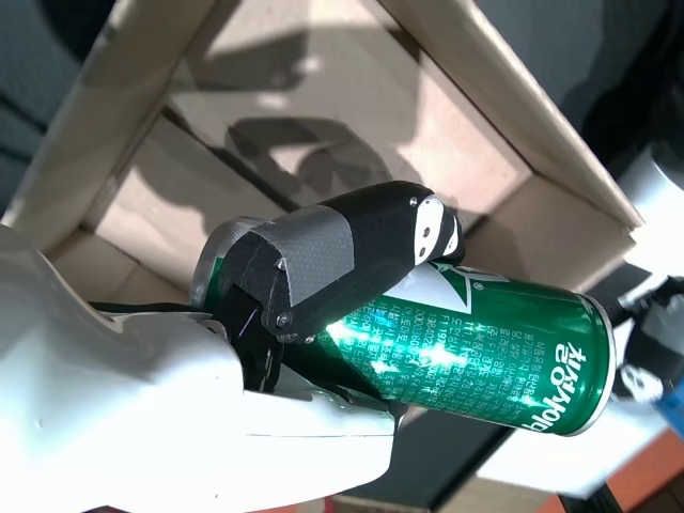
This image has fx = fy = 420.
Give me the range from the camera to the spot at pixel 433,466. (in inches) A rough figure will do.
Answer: about 17 inches
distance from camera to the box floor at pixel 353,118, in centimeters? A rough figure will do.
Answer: about 24 centimeters
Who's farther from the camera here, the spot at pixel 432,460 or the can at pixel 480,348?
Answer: the spot at pixel 432,460
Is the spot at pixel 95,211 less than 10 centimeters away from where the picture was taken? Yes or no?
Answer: no
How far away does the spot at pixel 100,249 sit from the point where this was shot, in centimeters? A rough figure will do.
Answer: about 25 centimeters
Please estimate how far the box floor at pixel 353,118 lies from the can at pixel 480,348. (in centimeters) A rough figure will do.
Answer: about 16 centimeters
